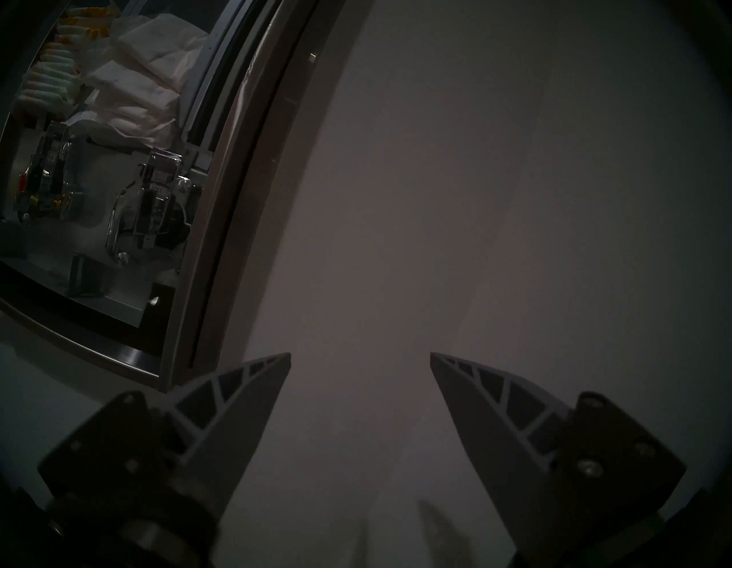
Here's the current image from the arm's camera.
If I'm looking through this camera, how far away is the point at (151, 380)?
A. 0.154 m
B. 0.223 m
C. 0.106 m
D. 0.073 m
=> B
If you measured straight from the point at (174, 110) to the point at (620, 191) with a ruler, what would you get?
A. 0.374 m
B. 0.206 m
C. 0.679 m
=> A
How far off is the point at (610, 241) from whoever took this picture?
A. 0.192 m
B. 0.273 m
=> A
